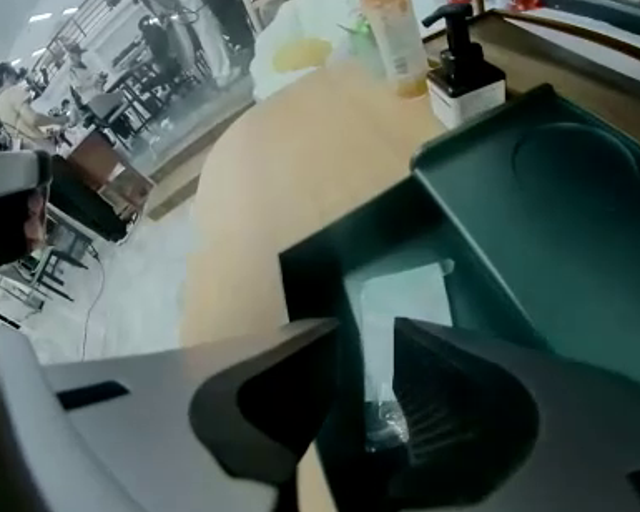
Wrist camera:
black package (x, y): not in the image
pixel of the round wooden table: (x=278, y=193)
